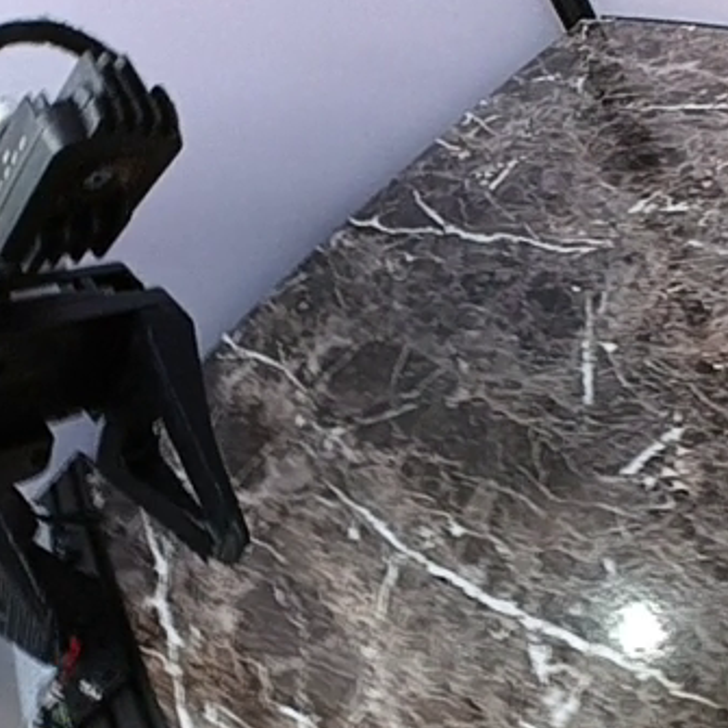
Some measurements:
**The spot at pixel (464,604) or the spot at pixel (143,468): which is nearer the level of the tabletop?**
spot at pixel (464,604)

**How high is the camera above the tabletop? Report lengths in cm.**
31.3

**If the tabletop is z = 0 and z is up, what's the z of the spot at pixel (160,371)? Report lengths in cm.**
21.9

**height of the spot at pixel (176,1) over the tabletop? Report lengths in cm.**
25.5

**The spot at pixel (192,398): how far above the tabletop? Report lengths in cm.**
20.8

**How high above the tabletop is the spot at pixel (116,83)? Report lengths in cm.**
29.3

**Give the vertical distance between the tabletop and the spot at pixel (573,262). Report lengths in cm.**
0.0

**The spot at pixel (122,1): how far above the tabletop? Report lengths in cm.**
28.7

